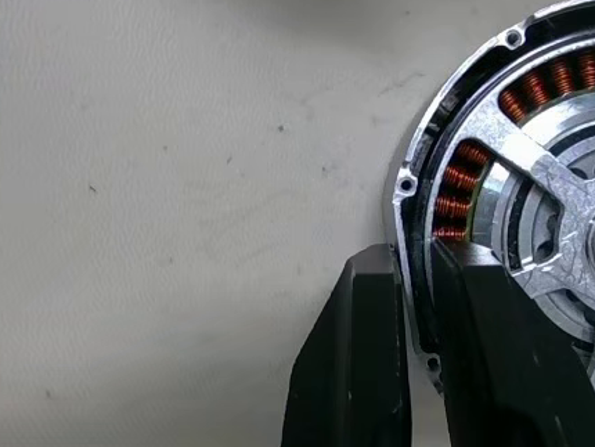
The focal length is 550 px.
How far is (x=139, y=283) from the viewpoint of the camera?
0.11 meters

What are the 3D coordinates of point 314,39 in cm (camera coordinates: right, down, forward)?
(0.4, -3.7, 10.7)

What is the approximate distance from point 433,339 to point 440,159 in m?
0.03

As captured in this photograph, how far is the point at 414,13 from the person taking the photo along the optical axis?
0.11 metres

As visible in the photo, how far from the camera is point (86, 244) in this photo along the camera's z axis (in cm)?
10.5

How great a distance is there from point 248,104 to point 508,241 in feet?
0.18

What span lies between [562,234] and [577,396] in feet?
0.14

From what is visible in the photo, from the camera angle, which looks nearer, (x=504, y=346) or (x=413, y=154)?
(x=504, y=346)

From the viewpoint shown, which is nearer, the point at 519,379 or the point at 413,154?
the point at 519,379

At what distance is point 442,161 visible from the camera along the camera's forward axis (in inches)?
3.83

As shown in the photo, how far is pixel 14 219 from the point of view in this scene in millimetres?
102

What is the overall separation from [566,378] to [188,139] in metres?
0.08

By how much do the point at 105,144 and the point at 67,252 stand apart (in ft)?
0.07

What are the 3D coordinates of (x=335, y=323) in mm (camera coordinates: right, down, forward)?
(5, 14, 75)

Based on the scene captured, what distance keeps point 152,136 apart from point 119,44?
0.057ft

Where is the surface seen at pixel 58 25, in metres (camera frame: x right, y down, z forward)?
(-0.042, -0.035, 0.100)

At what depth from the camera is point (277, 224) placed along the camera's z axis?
0.11 m

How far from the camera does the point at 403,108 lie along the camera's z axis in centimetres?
11.4

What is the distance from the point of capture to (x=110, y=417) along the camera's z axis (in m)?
0.11

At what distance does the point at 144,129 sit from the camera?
0.10m
